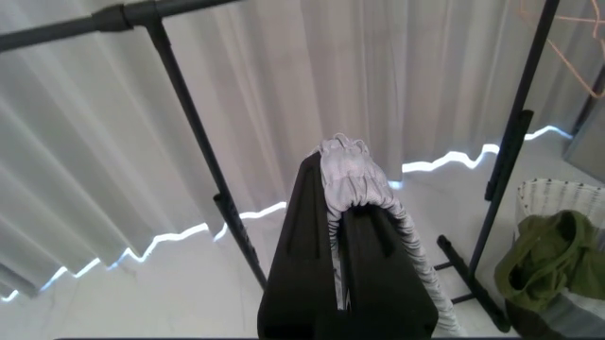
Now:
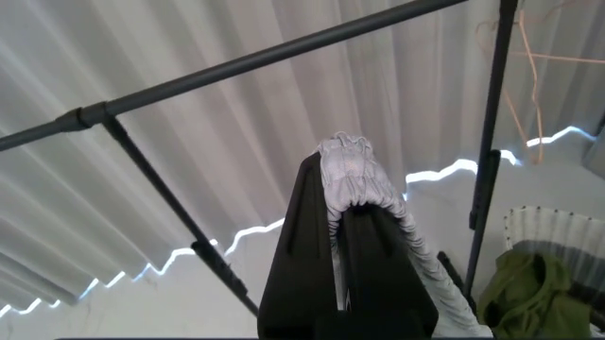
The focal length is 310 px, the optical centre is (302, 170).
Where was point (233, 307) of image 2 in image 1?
[225, 295]
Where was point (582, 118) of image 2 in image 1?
[560, 118]
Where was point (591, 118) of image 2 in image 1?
[568, 119]
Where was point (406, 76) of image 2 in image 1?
[413, 60]
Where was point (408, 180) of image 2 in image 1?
[404, 170]
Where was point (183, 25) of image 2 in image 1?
out of view
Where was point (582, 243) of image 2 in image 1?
[589, 214]
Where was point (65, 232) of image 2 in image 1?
[34, 210]
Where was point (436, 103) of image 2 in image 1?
[437, 91]
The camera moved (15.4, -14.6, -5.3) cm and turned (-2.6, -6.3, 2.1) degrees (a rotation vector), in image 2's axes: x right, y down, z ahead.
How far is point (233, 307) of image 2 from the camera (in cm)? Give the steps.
In image 1: (225, 295)
Lens distortion: small
Without the rotation = (225, 295) rotated by (2.6, 6.3, -2.1) degrees = (266, 279)
Disparity in x = 266 - 233 = 33 px
Pixels from centre = 266 - 302 = -36 px
Depth = (focal length × move right - pixels from centre × move ahead) / disparity = (310 × 15.4 - (-36) × (-5.3)) / 33 = (4774 - 190.8) / 33 = 4583.2 / 33 = 138.9 cm
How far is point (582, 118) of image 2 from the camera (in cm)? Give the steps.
In image 1: (560, 118)
Lens distortion: small
Without the rotation = (560, 118) rotated by (2.6, 6.3, -2.1) degrees = (624, 86)
Disparity in x = 624 - 582 = 42 px
Pixels from centre = 624 - 302 = 322 px
Depth = (focal length × move right - pixels from centre × move ahead) / disparity = (310 × 15.4 - 322 × (-5.3)) / 42 = (4774 - (-1706.6)) / 42 = 6480.6 / 42 = 154.3 cm
